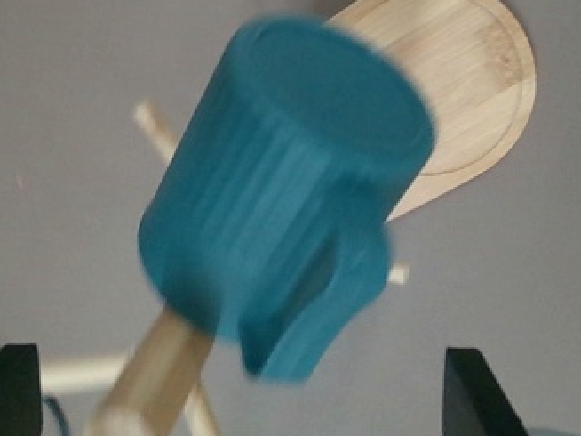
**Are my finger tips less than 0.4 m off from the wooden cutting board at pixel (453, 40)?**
Yes.

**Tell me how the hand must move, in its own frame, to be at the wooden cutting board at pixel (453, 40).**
Right 0.117 m, then up 0.094 m, then forward 0.280 m.

